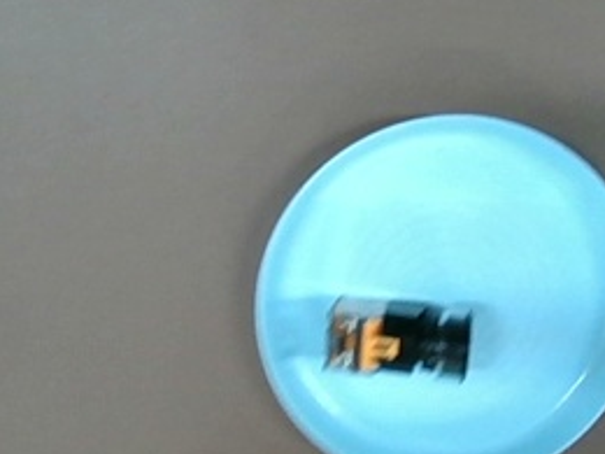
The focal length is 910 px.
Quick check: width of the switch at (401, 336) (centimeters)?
3.4
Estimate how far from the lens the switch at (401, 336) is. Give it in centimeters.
41.7
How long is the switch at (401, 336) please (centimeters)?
6.5
